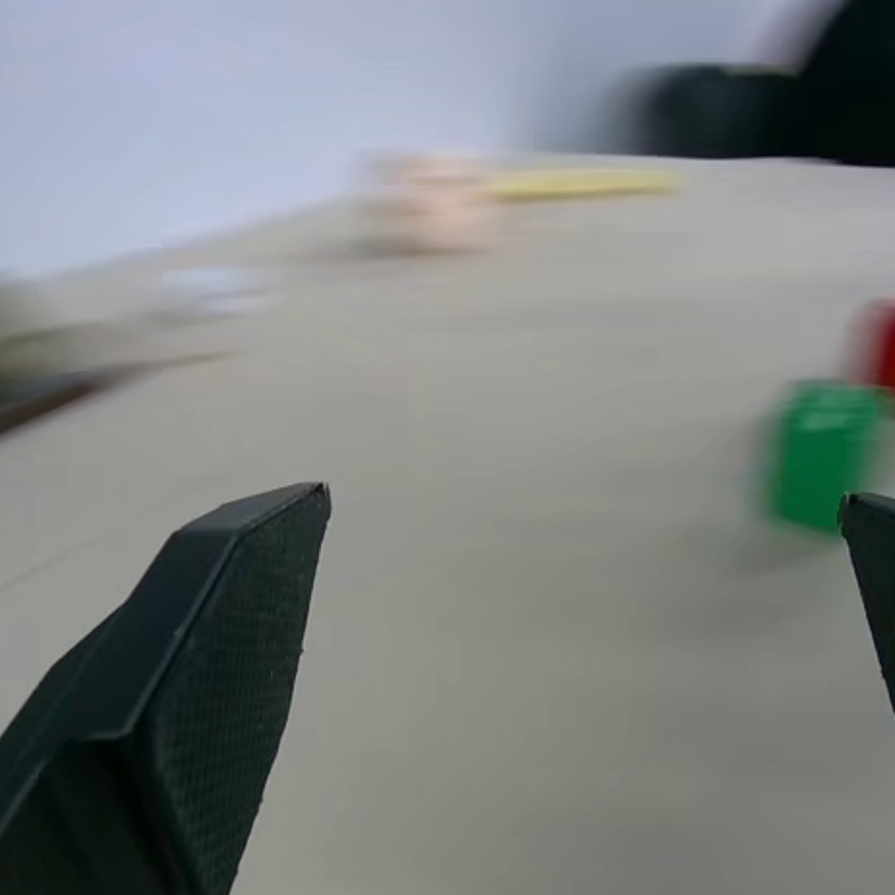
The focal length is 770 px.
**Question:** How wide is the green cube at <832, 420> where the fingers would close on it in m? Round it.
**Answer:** 0.03 m

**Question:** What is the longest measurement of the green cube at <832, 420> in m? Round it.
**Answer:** 0.05 m

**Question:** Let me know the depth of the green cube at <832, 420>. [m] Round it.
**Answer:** 0.24 m

